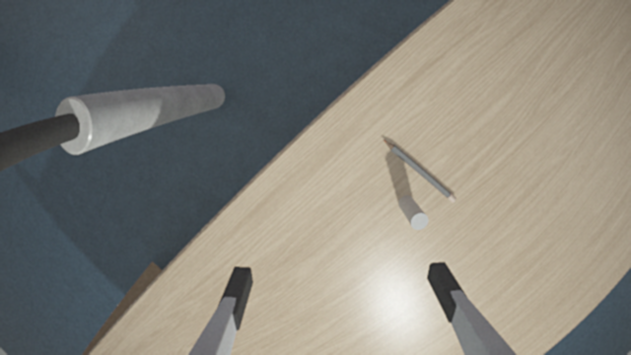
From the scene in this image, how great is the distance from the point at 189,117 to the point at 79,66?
0.619 meters

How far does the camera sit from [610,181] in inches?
15.84

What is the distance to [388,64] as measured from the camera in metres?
0.353

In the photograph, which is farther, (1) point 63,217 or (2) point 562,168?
(1) point 63,217

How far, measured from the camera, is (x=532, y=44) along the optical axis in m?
0.336

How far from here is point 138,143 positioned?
1.086m

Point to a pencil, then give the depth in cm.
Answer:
(420, 171), 38.6 cm

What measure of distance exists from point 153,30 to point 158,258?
3.280 ft

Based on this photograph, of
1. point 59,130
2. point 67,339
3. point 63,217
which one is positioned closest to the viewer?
point 59,130

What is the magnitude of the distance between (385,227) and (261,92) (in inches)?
30.55

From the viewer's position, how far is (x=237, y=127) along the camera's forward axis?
1074 millimetres

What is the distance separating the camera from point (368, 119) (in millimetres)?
375

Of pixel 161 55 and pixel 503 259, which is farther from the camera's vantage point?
pixel 161 55

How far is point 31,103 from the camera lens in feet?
3.312

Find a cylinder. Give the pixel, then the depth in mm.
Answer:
(413,212), 356 mm

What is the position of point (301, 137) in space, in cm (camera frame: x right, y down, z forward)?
(-1.8, -5.1, 38.2)

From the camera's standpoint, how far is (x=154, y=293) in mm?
463

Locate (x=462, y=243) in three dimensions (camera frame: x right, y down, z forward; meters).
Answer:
(0.233, 0.103, 0.431)

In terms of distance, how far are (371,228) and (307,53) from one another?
0.771 metres
